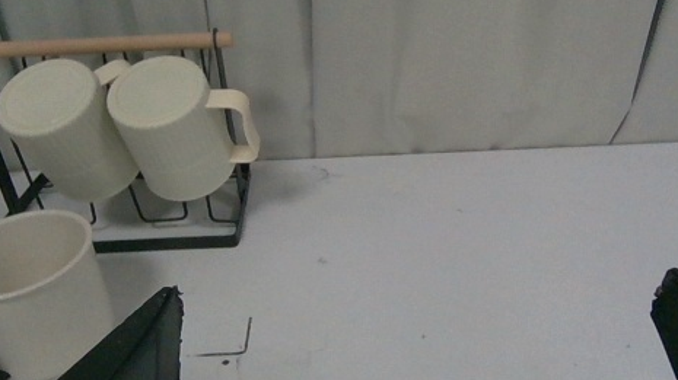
**lateral offset of the cup at pixel column 28, row 313 from the gripper fingers?
A) left 0.207 m B) right 0.207 m**
A

**Would the gripper still be short of the cup at pixel column 28, row 313 after advancing 0.43 m in the direction it points?
A) Yes B) No**
B

**I'd like to know the vertical offset, gripper frame, from my fingers' line to the cup at pixel column 28, row 313.
A) down 0.192 m B) up 0.192 m**
A

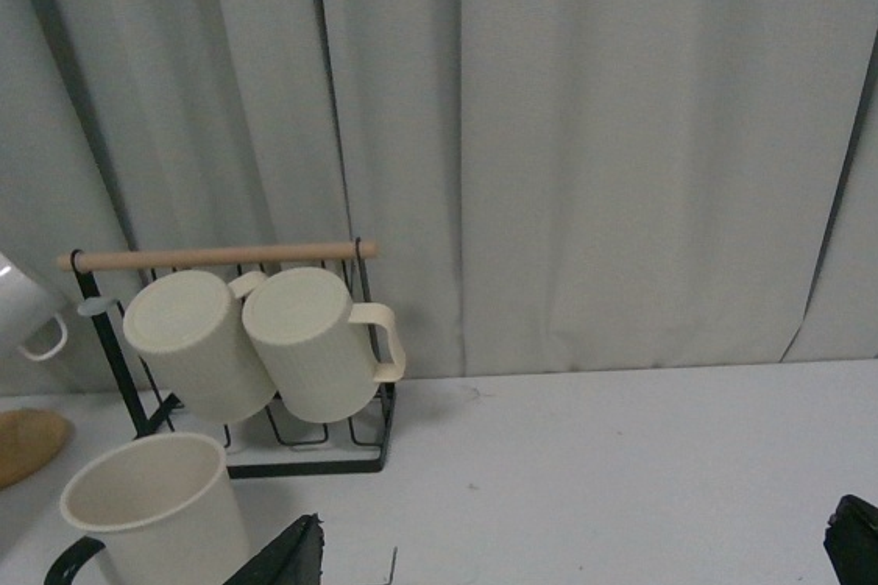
**lateral offset of the cup at pixel column 161, row 559 from the gripper fingers?
A) left 0.208 m B) right 0.208 m**
A

**Would the gripper still be short of the cup at pixel column 161, row 559 after advancing 0.096 m in the direction it points?
A) No B) Yes**
B

**I'd like to know the vertical offset, gripper frame, from my fingers' line to the cup at pixel column 161, row 559.
A) up 0.205 m B) down 0.205 m**
B

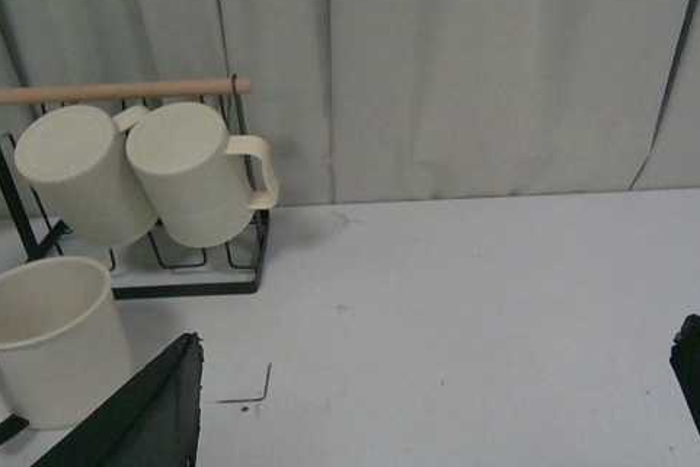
**lateral offset of the cup at pixel column 184, row 154 from the gripper fingers?
A) right 0.144 m B) left 0.144 m**
B

**Would the gripper still be short of the cup at pixel column 184, row 154 after advancing 0.5 m in the direction it points?
A) No B) Yes**
A

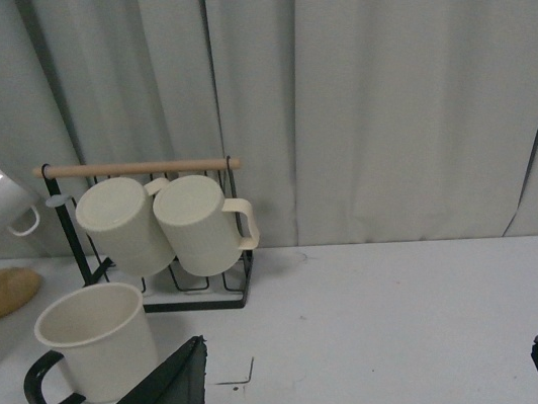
**lateral offset of the cup at pixel column 94, row 349 from the gripper fingers?
A) right 0.208 m B) left 0.208 m**
B

**Would the gripper still be short of the cup at pixel column 94, row 349 after advancing 0.4 m in the direction it points?
A) Yes B) No**
B

